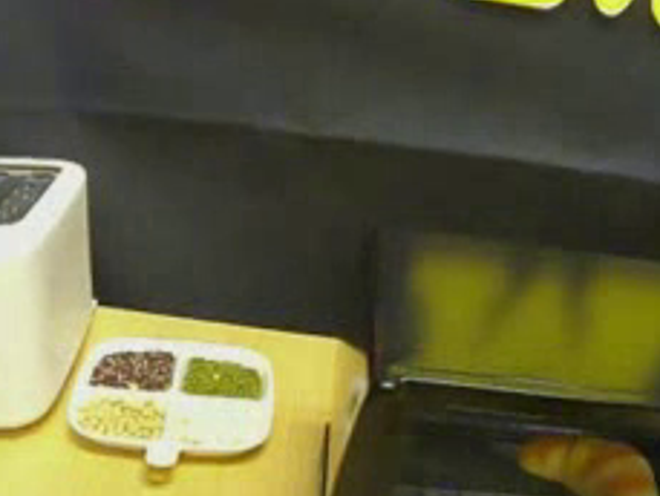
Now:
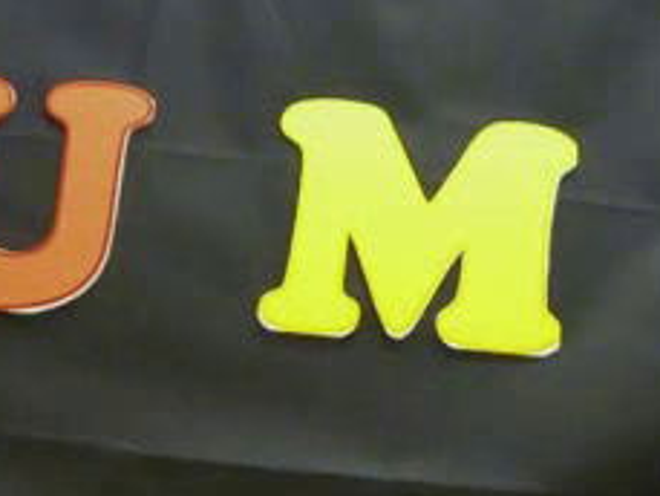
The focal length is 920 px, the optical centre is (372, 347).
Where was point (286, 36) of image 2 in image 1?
out of view
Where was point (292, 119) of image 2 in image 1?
out of view
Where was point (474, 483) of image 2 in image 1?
out of view
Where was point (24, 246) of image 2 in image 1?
out of view
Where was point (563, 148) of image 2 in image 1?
out of view
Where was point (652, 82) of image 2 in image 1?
out of view
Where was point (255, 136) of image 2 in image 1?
out of view
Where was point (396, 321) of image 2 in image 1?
out of view
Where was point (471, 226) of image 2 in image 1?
out of view
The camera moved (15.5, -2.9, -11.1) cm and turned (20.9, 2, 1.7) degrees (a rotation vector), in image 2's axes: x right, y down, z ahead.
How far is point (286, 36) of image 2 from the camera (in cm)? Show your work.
In image 1: out of view, so can't triangulate
Estimated depth ~ 91.9 cm
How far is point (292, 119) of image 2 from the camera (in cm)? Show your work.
In image 1: out of view, so can't triangulate
Estimated depth ~ 93.3 cm
